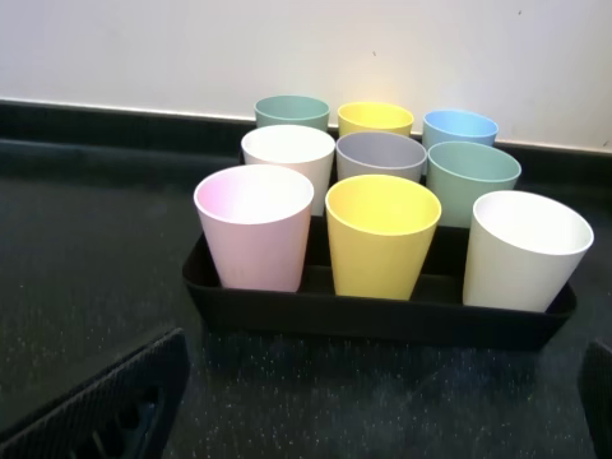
Which way, right or left in the image, would the pink cup @ (x=253, y=198) be shoved if the green cup @ (x=477, y=160) were pushed straight into it?
[1] right [2] left
[2] left
When pixel columns are numbered from the left, which object has the smaller column index, the green cup @ (x=477, y=160) or the pink cup @ (x=253, y=198)?
[1] the pink cup [2] the green cup
[1] the pink cup
